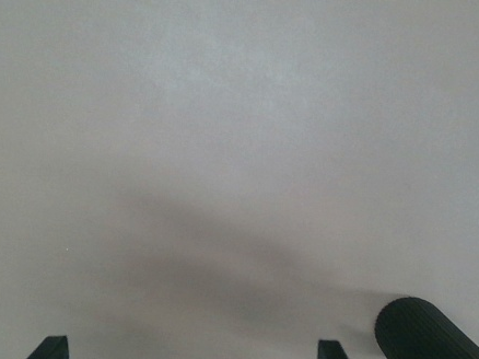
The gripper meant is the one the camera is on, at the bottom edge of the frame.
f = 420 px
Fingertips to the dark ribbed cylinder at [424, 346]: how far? 15.8 in.
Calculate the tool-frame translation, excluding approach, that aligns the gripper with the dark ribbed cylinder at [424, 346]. Right by 9.3 in and down by 5.7 in.
